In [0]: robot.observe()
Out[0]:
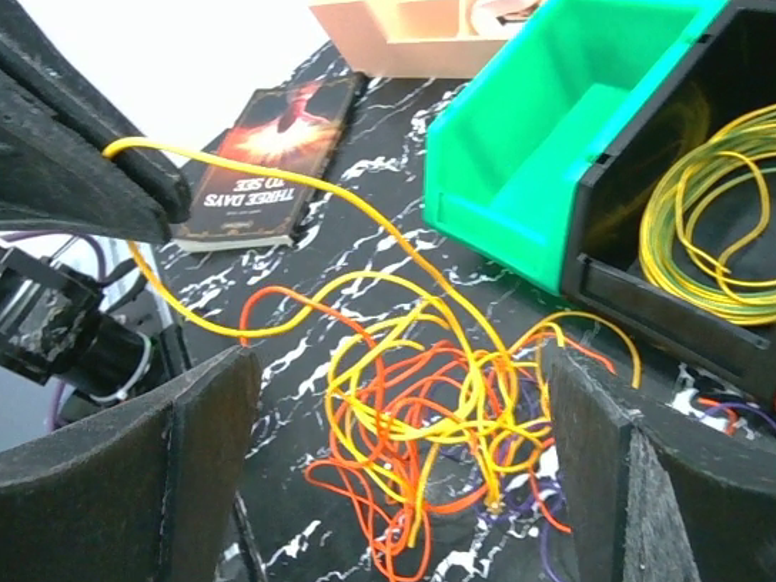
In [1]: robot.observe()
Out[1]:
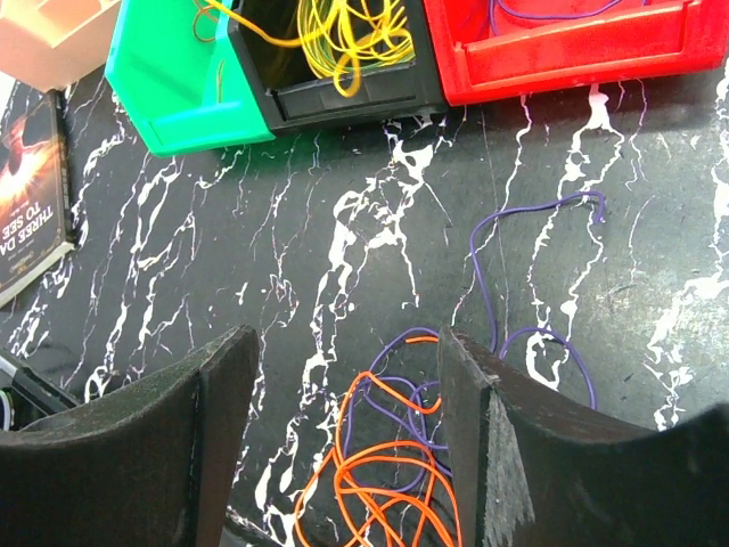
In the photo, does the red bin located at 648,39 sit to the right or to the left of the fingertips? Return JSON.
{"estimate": "right"}
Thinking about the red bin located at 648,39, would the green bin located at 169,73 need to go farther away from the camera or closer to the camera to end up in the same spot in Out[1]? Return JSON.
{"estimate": "closer"}
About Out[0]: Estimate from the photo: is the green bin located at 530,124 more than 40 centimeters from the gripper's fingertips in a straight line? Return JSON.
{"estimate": false}
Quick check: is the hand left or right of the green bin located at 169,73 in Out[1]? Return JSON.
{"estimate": "right"}
